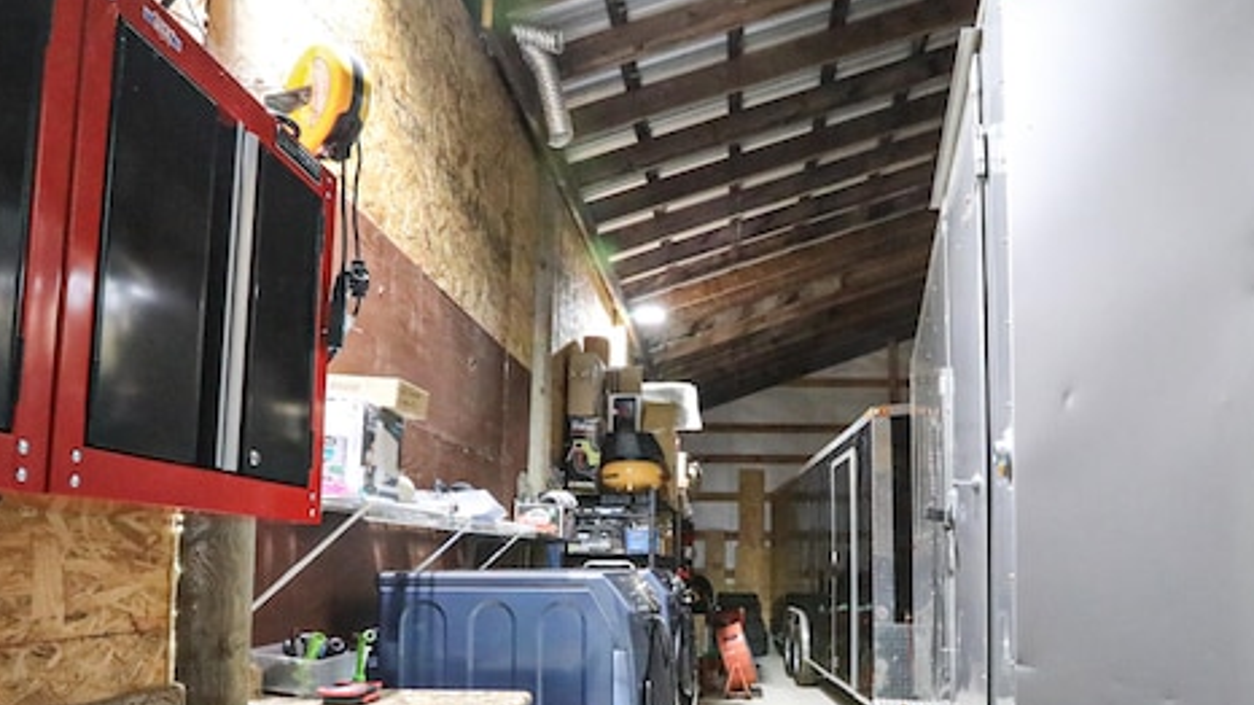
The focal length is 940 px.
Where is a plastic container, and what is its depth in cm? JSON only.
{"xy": [302, 671], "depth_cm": 223.0}
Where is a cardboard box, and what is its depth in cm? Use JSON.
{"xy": [380, 394], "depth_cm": 242.1}
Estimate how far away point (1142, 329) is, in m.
1.732
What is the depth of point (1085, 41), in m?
1.809
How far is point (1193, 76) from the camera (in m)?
1.722
